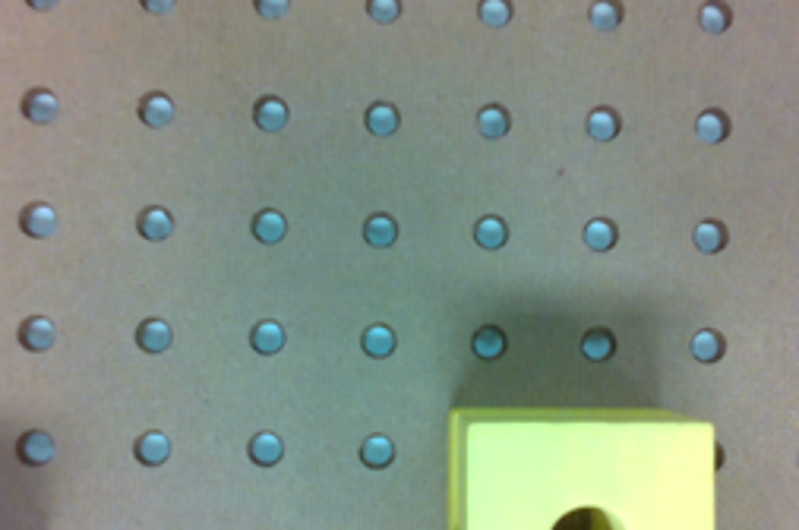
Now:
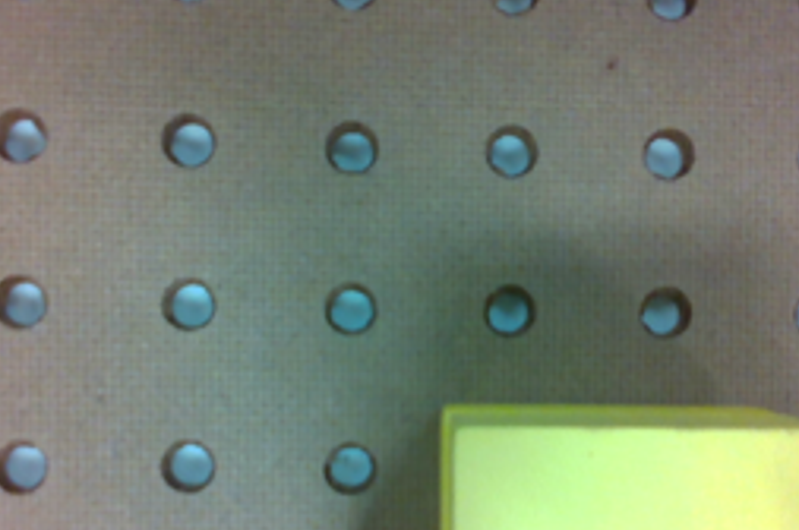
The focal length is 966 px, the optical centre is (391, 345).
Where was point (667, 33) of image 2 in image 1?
[600, 150]
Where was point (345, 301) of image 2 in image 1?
[374, 335]
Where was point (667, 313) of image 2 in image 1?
[601, 344]
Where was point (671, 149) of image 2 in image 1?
[603, 230]
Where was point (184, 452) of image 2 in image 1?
[262, 439]
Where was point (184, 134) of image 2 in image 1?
[265, 219]
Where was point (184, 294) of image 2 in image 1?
[264, 330]
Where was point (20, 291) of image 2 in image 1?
[153, 328]
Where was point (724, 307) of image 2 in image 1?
[640, 341]
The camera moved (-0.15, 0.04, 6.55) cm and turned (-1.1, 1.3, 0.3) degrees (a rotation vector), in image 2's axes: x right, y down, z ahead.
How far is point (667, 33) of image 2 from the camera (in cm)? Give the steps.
Same point in image 1: (600, 150)
Lens distortion: small
With the camera's turn undone = (600, 150) rotated by (1.1, -1.3, -0.3) degrees = (577, 131)
Disparity in y = 131 − 33 = 98 px
Pixels from centre = 131 − 345 = -214 px
Depth = (focal length × move down − pixels from centre × move ahead) / disparity = (966 × 0.04 − (-214) × 6.55) / 98 = (38.64 − (-1401.7)) / 98 = 1440.34 / 98 = 14.7 cm
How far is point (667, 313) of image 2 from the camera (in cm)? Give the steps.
Same point in image 1: (601, 344)
Lens distortion: small
With the camera's turn undone = (601, 344) rotated by (1.1, -1.3, -0.3) degrees = (578, 324)
Disparity in x = 578 − 667 = -89 px
Pixels from centre = 578 − 391 = 187 px
Depth = (focal length × move right − pixels from centre × move ahead) / disparity = (966 × (-0.15) − 187 × 6.55) / (-89) = (-144.9 − 1224.85) / (-89) = -1369.75 / (-89) = 15.4 cm
